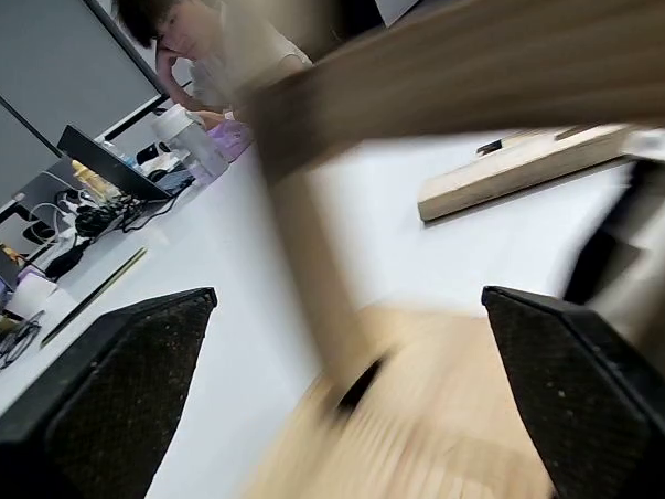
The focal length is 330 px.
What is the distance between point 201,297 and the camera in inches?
3.67

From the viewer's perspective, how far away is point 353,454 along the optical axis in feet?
0.44

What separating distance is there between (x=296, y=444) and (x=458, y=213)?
0.21 m

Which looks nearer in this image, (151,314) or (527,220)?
(151,314)

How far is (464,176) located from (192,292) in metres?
0.24

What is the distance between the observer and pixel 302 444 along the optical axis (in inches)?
5.87

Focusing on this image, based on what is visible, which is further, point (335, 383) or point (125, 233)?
point (125, 233)

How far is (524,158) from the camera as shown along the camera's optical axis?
0.25 metres

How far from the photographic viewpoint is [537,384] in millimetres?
70

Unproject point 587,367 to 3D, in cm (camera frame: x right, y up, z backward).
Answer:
(4.4, -2.0, -5.6)

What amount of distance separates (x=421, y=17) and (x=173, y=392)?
4.16 inches

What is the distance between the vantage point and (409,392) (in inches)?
5.72

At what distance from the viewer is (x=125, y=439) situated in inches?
2.34

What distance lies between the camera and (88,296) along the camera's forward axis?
1.942ft

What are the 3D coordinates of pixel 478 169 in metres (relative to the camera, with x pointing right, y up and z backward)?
(0.113, 0.062, -0.264)

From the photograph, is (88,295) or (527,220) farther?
(88,295)

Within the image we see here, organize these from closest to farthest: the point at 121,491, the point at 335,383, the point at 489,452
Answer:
the point at 121,491
the point at 489,452
the point at 335,383

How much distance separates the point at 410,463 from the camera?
0.12 meters

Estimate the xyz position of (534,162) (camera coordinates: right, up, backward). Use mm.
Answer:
(144, 61, -242)

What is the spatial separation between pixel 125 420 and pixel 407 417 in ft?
0.36

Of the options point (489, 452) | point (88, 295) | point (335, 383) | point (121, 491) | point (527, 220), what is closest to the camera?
point (121, 491)

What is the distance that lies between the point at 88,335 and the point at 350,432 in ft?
0.38
